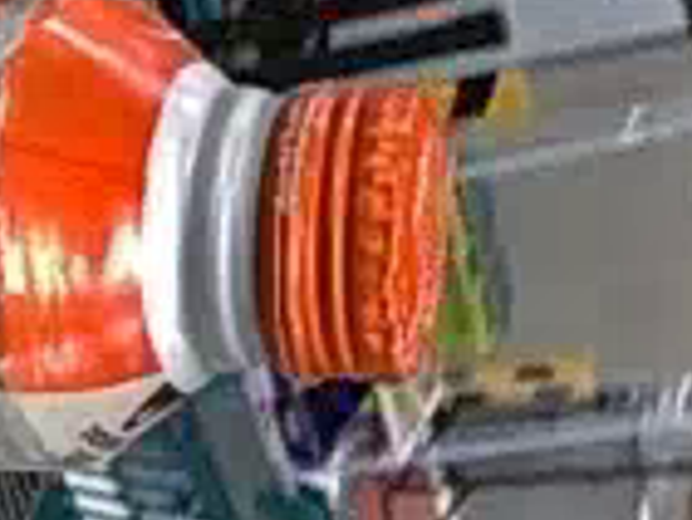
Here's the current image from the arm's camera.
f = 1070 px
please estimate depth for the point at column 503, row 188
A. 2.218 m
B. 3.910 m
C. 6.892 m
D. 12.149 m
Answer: A.
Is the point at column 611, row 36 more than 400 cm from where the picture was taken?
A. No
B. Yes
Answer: A.
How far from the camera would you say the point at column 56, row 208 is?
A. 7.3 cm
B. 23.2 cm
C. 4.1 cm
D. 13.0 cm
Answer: D.
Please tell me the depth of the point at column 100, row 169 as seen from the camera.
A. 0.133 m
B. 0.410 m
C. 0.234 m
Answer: A.
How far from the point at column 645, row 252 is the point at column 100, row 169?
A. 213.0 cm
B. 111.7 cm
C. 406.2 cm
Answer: A.
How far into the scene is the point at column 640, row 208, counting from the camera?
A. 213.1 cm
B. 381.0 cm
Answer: A.
